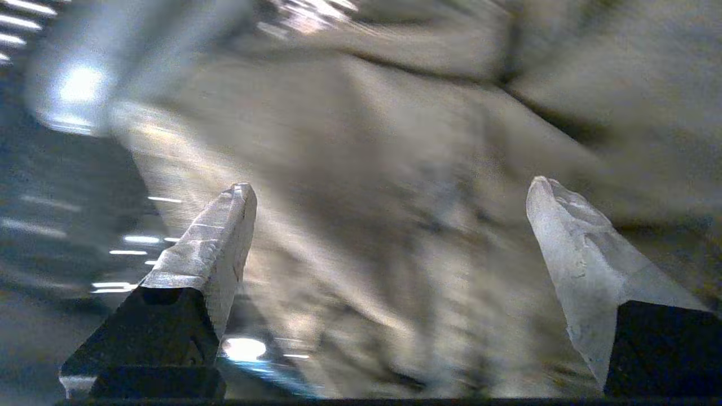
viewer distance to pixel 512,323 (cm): 17.5
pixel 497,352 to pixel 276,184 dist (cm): 14.0
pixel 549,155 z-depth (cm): 17.6
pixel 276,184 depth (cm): 19.7
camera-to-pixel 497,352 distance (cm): 17.6
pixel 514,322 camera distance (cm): 17.4
